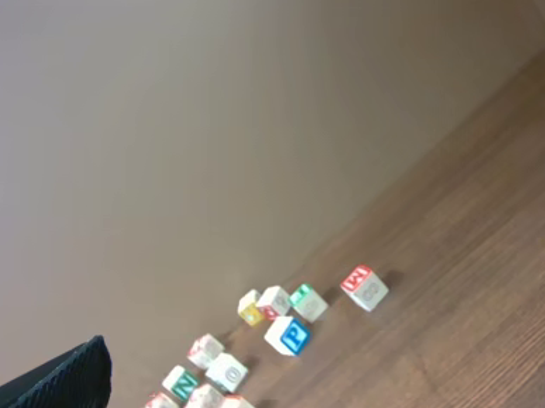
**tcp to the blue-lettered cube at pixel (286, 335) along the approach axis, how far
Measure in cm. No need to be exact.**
31

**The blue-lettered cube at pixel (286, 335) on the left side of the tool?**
yes

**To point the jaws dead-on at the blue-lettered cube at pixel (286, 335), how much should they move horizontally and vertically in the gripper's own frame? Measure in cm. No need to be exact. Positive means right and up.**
[-5, -26]

